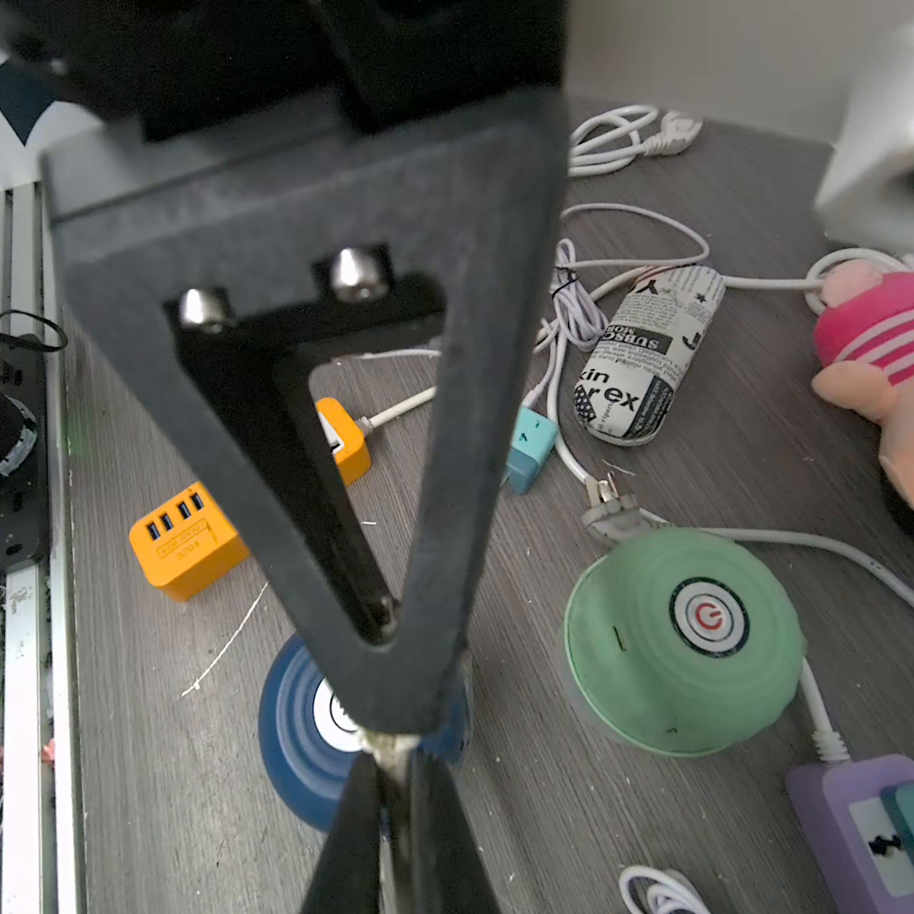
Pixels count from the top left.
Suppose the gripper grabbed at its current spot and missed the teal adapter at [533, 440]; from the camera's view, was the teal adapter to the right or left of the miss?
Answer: Right.
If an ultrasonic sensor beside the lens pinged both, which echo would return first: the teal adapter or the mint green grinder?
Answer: The mint green grinder.
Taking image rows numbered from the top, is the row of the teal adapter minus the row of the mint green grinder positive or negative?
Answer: Negative.
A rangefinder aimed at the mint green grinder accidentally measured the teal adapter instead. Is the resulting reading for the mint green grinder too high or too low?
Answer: Too high.
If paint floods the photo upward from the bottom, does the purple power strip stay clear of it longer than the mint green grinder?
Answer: No.
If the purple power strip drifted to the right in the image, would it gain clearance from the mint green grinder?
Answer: Yes.
